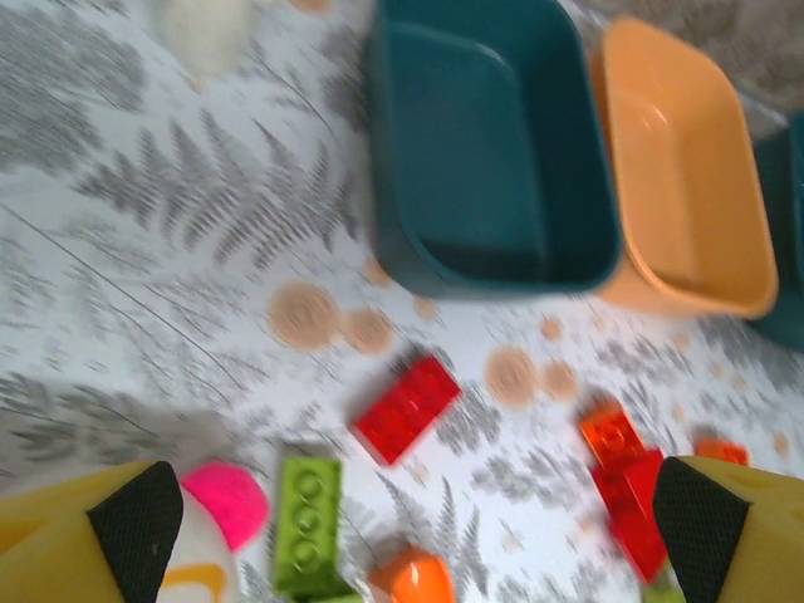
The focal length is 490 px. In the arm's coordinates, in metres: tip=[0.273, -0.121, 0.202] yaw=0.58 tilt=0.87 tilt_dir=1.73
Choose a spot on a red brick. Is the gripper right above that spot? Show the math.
Red brick: pixel (405, 405)
Going straight down, the gripper lands at: (258, 471)
Gap right in the image ~ 0.074 m
Gap up in the image ~ 0.035 m
Image right, in the arm's axes = (cos(yaw), sin(yaw)) = (cos(0.58), sin(0.58)) = (0.836, 0.548)
Image up, in the arm's axes = (-sin(yaw), cos(yaw)) = (-0.548, 0.836)
Move = gap right * image right + gap up * image up = 0.074 * (0.836, 0.548) + 0.035 * (-0.548, 0.836) = (0.043, 0.070) m
New position = tip + move = (0.273, -0.121) + (0.043, 0.070) = (0.316, -0.051) m
Length of the move = sqrt(0.043**2 + 0.070**2) = 0.082 m
Lined up (within 0.02 m)? 0.082 >= 0.02, so no
